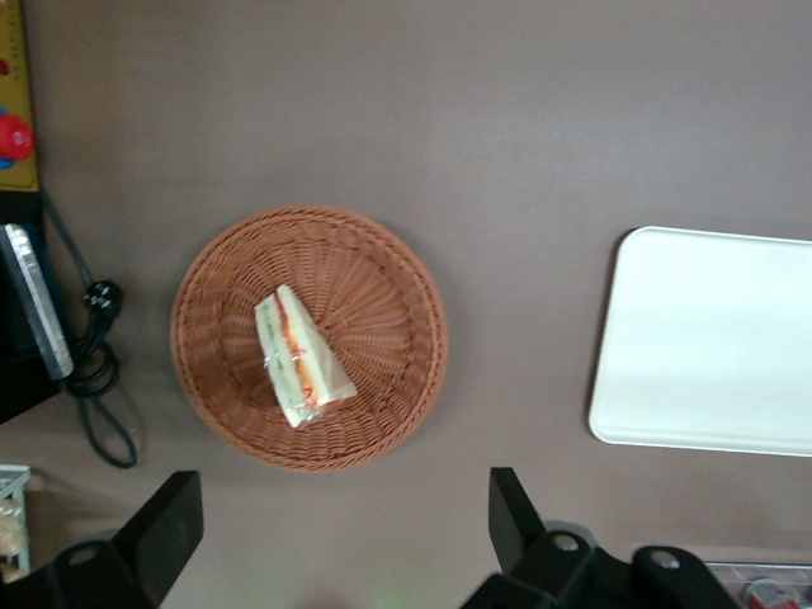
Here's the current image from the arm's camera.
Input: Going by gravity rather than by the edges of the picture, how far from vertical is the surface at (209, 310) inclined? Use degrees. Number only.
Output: 33
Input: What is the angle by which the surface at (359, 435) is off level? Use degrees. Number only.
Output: 55
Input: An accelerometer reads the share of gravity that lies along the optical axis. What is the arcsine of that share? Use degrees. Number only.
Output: 78
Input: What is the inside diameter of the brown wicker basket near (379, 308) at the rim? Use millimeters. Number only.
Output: 272
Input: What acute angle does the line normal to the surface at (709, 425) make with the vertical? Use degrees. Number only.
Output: 0
